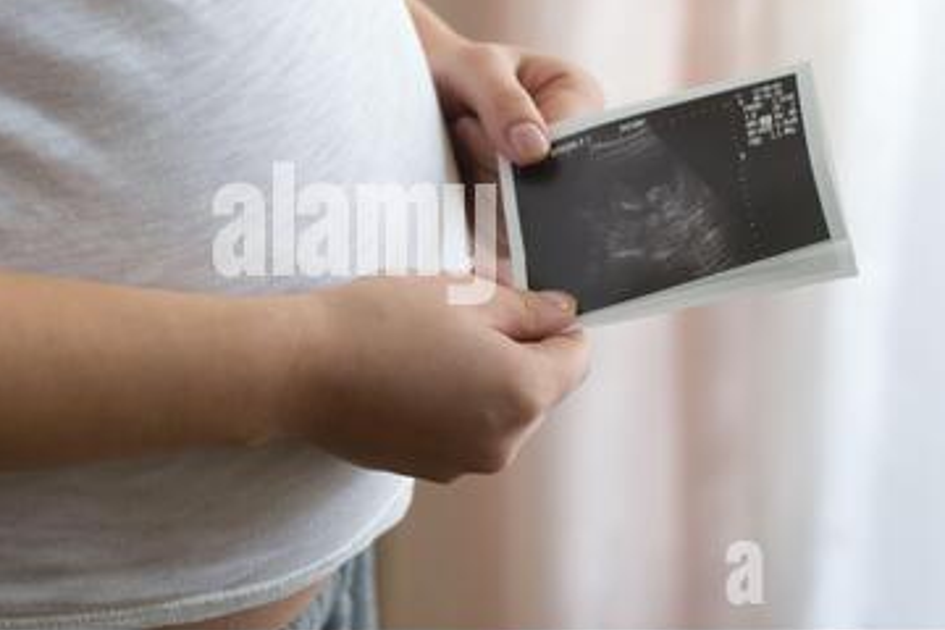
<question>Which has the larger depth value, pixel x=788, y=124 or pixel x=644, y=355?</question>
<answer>pixel x=644, y=355</answer>
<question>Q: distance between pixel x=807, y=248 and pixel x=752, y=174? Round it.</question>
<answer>around 1 inch</answer>
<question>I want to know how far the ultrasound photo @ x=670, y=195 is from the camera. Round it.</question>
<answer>around 22 inches</answer>
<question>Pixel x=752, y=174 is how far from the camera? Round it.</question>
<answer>around 22 inches</answer>
